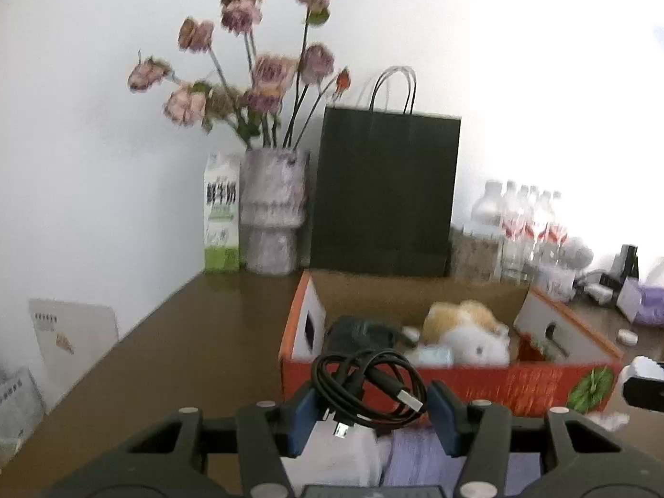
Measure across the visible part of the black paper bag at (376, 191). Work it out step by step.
Real size ≈ 24.8 cm
Edge pixels: (317, 186), (452, 199)
Size in pixels = √((452 - 317)² + (199 - 186)²) = 136 px
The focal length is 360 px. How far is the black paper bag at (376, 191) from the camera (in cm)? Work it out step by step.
Distance from the camera = focal length × real size / size in pixels = 360 × 24.8 / 136 = 65.6 cm
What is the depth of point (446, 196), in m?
0.627
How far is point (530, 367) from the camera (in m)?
0.276
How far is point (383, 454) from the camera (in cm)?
24.6
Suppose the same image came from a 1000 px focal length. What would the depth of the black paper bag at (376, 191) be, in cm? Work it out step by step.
Distance from the camera = focal length × real size / size in pixels = 1000 × 24.8 / 136 = 182.4 cm
